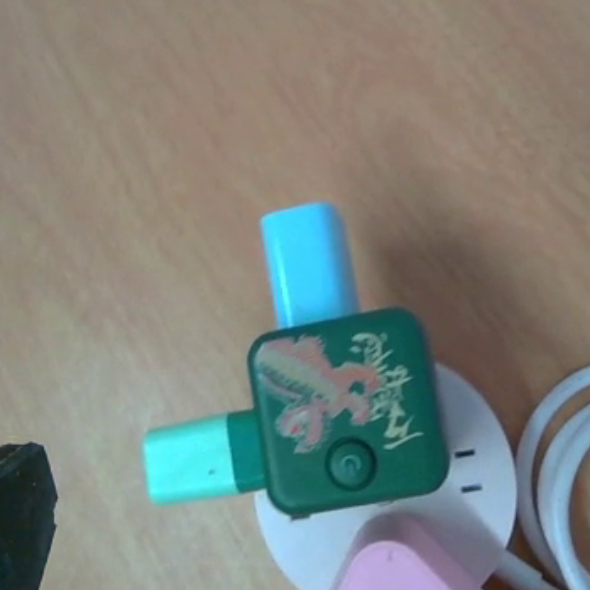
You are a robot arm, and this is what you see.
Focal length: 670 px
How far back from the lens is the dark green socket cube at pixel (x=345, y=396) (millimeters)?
200
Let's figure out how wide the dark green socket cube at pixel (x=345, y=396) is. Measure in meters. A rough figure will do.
0.05
